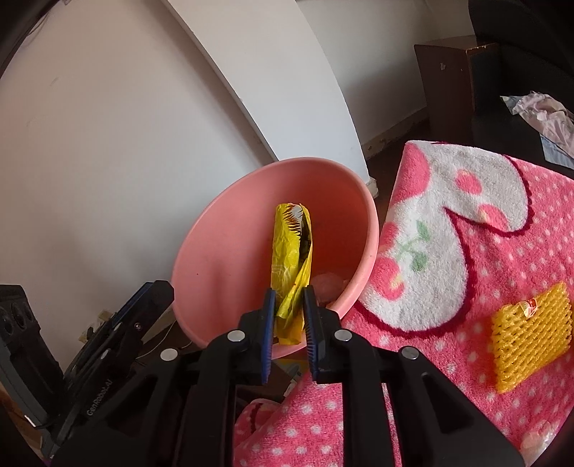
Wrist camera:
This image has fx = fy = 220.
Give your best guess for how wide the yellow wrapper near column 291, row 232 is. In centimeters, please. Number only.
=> 2.3
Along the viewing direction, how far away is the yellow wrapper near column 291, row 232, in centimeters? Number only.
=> 13.5
